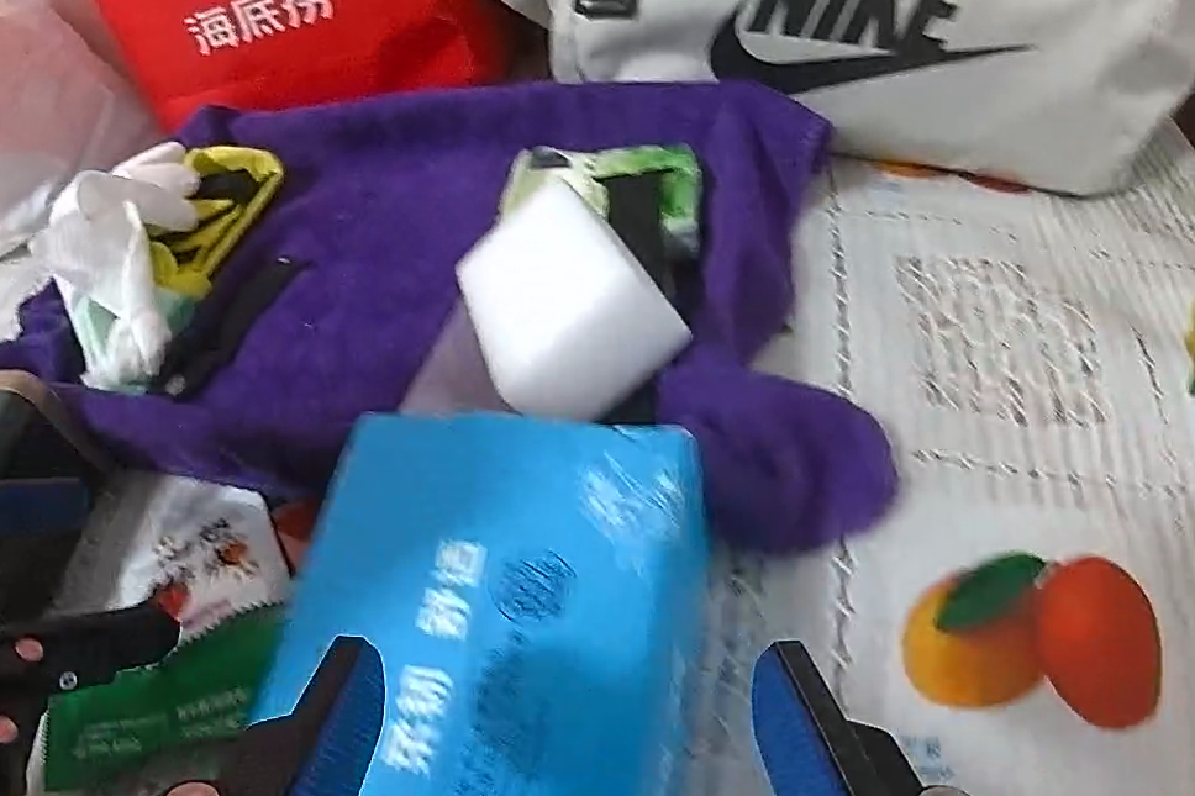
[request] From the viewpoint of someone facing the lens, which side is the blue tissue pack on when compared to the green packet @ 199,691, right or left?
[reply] left
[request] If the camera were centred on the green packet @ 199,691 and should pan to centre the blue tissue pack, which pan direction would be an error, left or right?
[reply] left
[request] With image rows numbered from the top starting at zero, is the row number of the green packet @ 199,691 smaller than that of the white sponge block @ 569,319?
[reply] no
